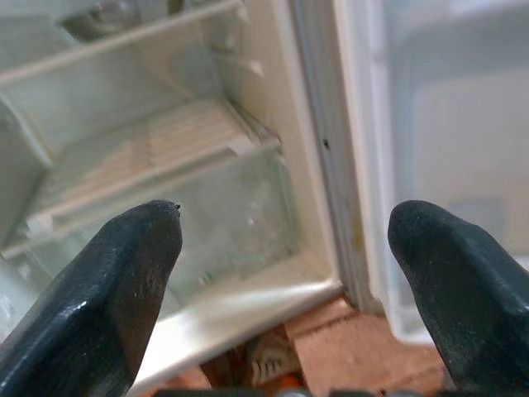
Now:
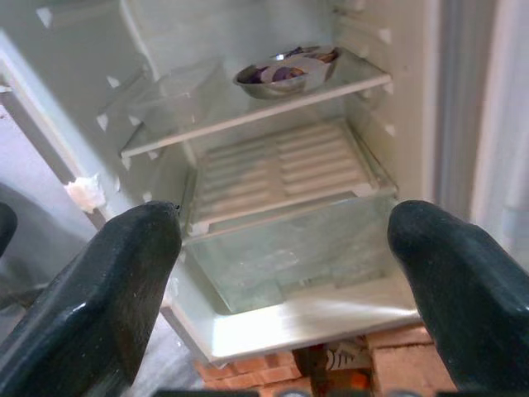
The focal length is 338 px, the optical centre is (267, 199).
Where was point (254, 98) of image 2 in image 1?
[87, 42]
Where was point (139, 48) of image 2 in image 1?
out of view
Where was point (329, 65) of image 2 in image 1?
out of view
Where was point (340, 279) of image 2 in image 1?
[243, 268]
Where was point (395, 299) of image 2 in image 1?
[307, 276]
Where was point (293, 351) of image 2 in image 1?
[201, 366]
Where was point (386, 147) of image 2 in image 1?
[259, 94]
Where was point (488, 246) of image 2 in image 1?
on the gripper
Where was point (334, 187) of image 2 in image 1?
[208, 147]
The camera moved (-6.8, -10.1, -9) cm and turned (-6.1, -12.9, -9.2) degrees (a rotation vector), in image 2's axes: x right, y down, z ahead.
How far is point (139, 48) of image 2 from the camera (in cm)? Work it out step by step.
Same point in image 1: out of view, so can't triangulate
Depth ≈ 60.9 cm
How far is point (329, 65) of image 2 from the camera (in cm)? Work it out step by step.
Same point in image 1: out of view, so can't triangulate
Depth ≈ 44.1 cm
